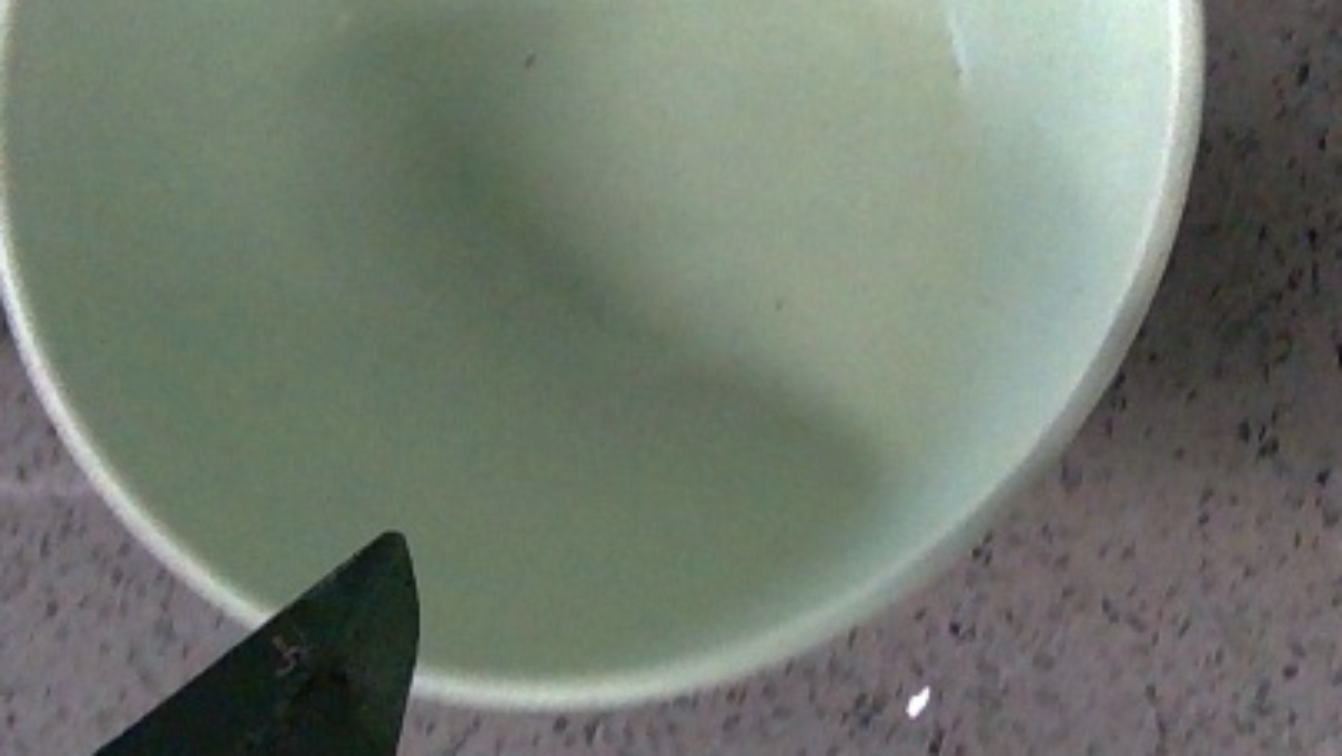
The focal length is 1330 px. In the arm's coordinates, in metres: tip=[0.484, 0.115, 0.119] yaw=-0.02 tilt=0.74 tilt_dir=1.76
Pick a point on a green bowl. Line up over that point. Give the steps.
Green bowl: at (594, 91)
Going straight down, the gripper lands at: (952, 563)
Error right in the image ≈ -0.057 m
Error up in the image ≈ 0.066 m
Image right, in the arm's axes = (cos(yaw), sin(yaw)) = (cos(-0.02), sin(-0.02)) = (1.000, -0.020)
Image up, in the arm's axes = (-sin(yaw), cos(yaw)) = (0.020, 1.000)
Move = error right × image right + error up × image up = -0.057 × (1.000, -0.020) + 0.066 × (0.020, 1.000) = (-0.056, 0.067) m
New position = tip + move = (0.484, 0.115) + (-0.056, 0.067) = (0.428, 0.182) m
Length of the move = √((-0.056)² + 0.067²) = 0.087 m
Lined up before moving (within 0.02 m)? 0.087 ≥ 0.02, so no
